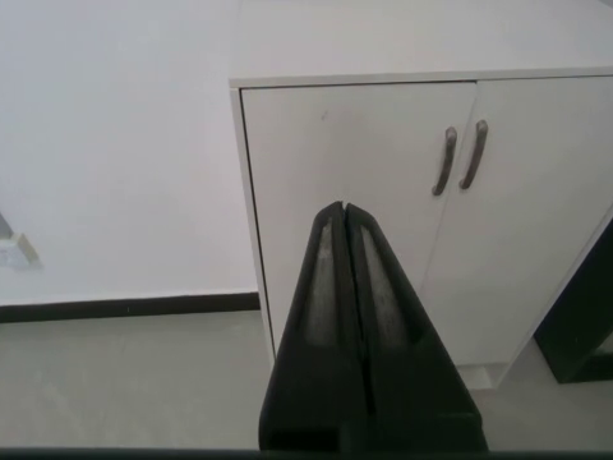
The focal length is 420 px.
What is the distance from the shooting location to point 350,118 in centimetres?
40.5

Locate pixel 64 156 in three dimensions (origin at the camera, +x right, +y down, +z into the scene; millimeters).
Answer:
(-410, -124, 714)

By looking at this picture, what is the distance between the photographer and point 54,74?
621mm

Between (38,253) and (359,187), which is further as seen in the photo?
(38,253)

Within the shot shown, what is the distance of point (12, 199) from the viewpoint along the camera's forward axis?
0.768m

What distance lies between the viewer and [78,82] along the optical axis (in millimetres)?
631

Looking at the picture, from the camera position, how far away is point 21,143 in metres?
0.692

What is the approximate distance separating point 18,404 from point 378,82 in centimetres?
97.7

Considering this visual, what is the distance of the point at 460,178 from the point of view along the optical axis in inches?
18.59

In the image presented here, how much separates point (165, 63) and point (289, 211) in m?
0.323

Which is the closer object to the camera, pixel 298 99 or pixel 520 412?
pixel 298 99

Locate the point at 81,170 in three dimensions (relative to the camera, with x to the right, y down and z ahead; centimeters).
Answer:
(-39.4, -10.4, 73.6)

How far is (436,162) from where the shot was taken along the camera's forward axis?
452mm

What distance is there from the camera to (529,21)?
0.490 metres

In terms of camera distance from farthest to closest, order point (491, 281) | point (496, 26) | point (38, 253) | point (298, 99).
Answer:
point (38, 253) > point (491, 281) > point (496, 26) > point (298, 99)

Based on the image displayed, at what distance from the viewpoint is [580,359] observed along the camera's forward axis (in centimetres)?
81.0

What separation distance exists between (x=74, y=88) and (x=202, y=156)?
0.211 m

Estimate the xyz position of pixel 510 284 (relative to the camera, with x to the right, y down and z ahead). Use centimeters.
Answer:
(30.4, 8.1, 62.4)

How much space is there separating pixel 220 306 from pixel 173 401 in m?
0.233

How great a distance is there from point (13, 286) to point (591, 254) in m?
1.195

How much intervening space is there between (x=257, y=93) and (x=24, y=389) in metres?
0.902

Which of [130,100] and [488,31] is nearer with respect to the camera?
[488,31]

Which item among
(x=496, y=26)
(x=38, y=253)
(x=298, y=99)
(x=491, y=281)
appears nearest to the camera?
(x=298, y=99)
